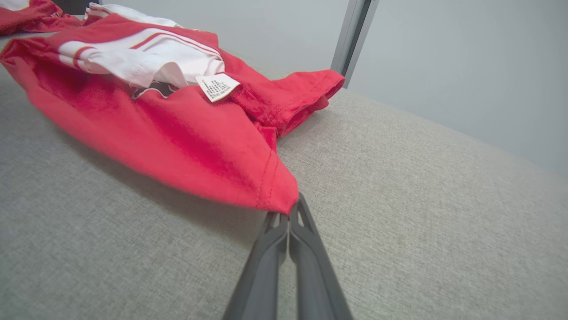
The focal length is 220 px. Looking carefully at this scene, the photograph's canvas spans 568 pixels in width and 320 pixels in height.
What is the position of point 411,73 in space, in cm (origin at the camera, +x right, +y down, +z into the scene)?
(32.4, -26.5, 54.6)

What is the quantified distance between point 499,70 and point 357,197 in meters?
0.58

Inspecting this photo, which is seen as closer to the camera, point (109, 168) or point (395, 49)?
point (109, 168)

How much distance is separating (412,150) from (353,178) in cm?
9.8

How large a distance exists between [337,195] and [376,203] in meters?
0.03

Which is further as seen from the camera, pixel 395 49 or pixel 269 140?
pixel 395 49

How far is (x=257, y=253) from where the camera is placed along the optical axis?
0.07 m

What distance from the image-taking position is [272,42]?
0.66 meters

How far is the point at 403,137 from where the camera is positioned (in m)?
0.24

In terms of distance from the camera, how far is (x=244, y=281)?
0.06 metres

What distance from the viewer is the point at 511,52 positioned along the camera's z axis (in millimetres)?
436

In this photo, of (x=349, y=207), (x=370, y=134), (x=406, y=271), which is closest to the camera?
(x=406, y=271)

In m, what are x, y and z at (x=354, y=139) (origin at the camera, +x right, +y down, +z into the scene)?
(0.069, -0.037, 0.211)

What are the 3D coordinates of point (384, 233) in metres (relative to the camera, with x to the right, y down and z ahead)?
(0.064, 0.035, 0.138)

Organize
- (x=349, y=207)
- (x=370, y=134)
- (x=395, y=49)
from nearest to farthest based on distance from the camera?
1. (x=349, y=207)
2. (x=370, y=134)
3. (x=395, y=49)

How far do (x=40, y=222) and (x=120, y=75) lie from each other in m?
0.12

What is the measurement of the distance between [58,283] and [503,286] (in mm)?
241

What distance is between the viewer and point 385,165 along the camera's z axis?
191 millimetres

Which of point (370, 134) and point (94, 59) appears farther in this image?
point (370, 134)

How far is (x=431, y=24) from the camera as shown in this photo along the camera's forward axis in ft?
1.56

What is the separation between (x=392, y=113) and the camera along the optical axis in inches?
11.72

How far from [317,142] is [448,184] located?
0.12m

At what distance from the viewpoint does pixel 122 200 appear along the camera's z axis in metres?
0.13
